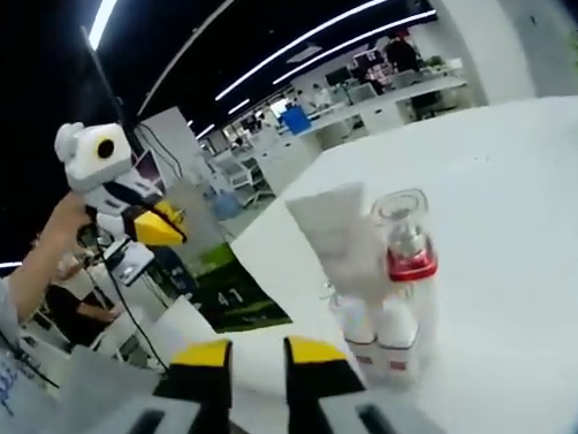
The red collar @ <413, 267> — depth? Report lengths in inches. 5.6
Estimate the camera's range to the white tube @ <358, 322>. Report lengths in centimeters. 15.3
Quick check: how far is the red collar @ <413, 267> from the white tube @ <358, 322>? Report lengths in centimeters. 5.4
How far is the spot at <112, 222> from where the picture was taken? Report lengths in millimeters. 194
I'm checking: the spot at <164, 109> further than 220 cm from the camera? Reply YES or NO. YES.
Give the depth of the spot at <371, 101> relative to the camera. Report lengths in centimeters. 271.8
